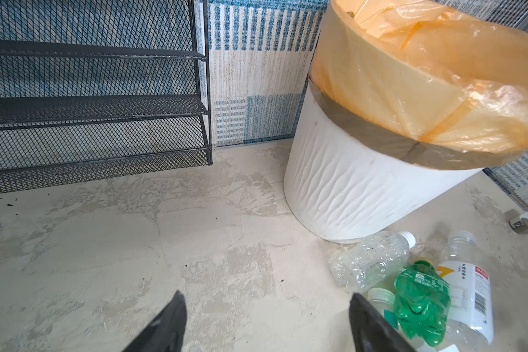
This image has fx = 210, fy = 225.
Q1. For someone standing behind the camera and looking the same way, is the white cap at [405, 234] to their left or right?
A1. right

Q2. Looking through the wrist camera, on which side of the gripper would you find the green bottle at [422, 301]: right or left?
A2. right

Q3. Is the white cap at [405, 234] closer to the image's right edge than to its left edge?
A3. yes

